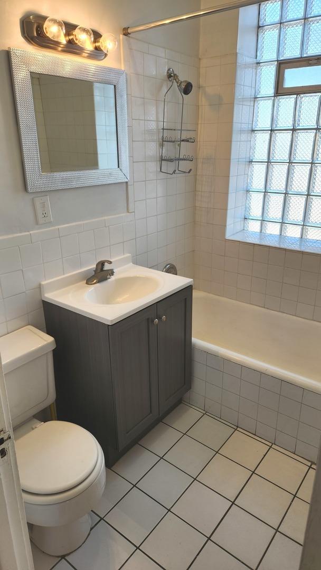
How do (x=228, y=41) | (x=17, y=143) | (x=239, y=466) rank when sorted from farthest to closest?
1. (x=228, y=41)
2. (x=239, y=466)
3. (x=17, y=143)

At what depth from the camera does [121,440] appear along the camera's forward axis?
1.75 m

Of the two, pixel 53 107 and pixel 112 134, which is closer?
pixel 53 107

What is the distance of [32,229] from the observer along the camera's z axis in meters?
1.66

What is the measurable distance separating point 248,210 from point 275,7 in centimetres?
128

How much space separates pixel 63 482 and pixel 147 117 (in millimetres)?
1884

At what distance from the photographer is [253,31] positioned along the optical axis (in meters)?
2.41

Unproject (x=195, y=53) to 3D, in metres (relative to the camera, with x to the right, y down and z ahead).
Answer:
(0.23, -1.51, 2.43)

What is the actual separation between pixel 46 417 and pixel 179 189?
1.66 metres

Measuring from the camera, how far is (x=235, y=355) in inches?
79.2

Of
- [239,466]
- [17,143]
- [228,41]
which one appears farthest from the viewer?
[228,41]

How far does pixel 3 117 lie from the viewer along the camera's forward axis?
4.79ft

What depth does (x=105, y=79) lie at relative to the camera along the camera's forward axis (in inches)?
71.6

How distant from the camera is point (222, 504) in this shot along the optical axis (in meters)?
1.65

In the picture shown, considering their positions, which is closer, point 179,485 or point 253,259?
point 179,485

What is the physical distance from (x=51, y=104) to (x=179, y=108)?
1.05 m

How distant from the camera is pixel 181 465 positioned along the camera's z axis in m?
1.85

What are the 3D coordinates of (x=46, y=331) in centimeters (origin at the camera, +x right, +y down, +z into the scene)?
(-56, 23, 182)

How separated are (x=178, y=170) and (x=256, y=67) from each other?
87 cm

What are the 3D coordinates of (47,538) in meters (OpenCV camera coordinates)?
(-0.44, 0.99, 1.45)

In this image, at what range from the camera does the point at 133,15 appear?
6.30 ft

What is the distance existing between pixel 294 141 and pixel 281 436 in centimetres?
185

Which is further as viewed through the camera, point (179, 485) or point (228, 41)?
point (228, 41)
